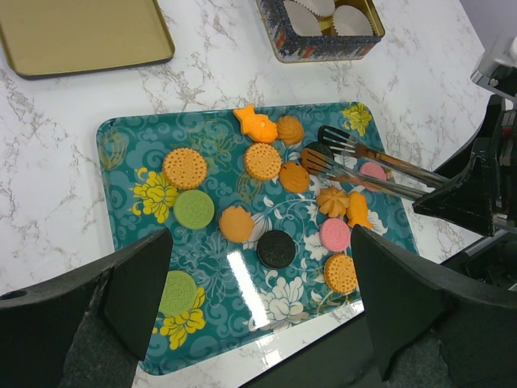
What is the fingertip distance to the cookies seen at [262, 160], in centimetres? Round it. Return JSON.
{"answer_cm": 25}

